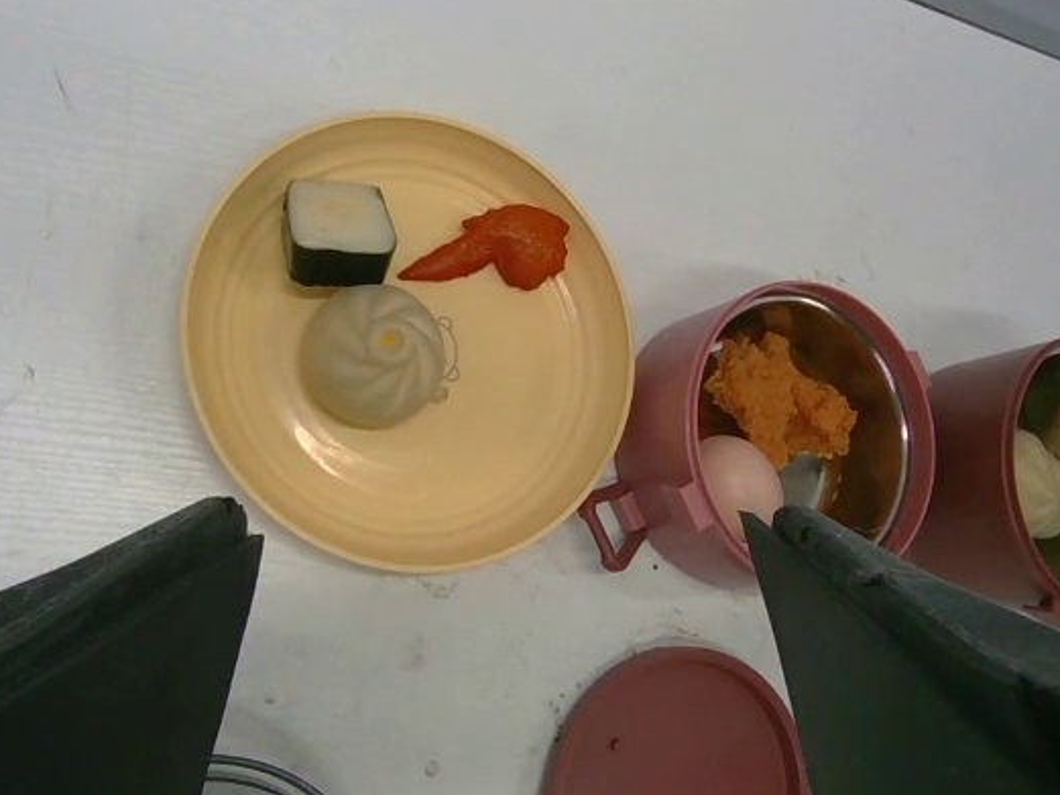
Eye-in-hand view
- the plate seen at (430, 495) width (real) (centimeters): 20
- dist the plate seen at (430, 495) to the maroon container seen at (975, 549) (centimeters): 26
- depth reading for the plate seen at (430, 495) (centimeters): 39
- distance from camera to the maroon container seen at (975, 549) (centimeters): 42
